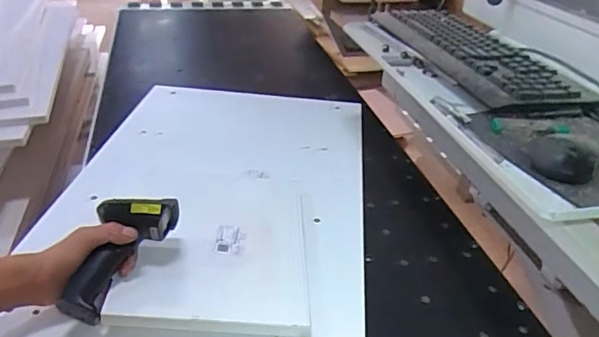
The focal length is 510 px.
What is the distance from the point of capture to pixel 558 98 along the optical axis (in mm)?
638

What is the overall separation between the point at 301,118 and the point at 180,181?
341 mm

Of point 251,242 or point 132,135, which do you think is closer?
point 251,242

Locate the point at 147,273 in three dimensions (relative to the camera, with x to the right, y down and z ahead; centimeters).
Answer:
(-18.7, 12.8, 62.1)

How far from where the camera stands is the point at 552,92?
644 mm

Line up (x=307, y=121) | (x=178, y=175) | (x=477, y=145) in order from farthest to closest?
(x=307, y=121) → (x=178, y=175) → (x=477, y=145)

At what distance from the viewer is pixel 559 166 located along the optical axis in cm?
51.0

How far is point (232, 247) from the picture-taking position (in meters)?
0.676

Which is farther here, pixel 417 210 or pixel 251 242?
pixel 417 210

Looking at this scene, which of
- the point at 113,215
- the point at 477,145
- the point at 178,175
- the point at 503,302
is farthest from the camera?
the point at 178,175

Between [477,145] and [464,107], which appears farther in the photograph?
[464,107]

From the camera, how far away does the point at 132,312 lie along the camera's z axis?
558 mm

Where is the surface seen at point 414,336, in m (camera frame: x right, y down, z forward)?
(0.139, 0.203, 0.611)

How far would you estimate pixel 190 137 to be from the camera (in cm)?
100.2

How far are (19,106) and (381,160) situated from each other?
0.821 m

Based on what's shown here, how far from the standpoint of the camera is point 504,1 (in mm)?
835

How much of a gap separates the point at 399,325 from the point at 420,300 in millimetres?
59

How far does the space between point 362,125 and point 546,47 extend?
39.2 centimetres

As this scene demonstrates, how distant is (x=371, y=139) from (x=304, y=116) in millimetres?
198

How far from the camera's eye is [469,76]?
0.692 metres

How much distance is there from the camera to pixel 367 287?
690 millimetres

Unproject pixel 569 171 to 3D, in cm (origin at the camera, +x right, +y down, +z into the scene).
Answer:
(26.7, 0.3, 50.1)

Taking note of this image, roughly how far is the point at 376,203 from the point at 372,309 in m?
0.236
